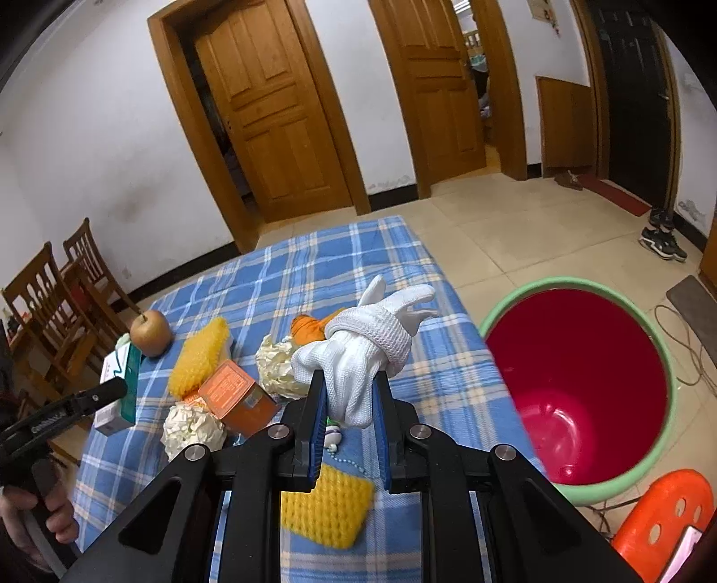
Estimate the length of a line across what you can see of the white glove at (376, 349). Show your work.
Actual size ≈ 3.8 cm
Edge pixels: (329, 321), (403, 365)
Size in the image = √((403 − 329)² + (365 − 321)²) = 86 px
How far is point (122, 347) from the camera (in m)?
0.21
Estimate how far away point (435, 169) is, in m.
1.95
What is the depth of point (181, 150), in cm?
133.1
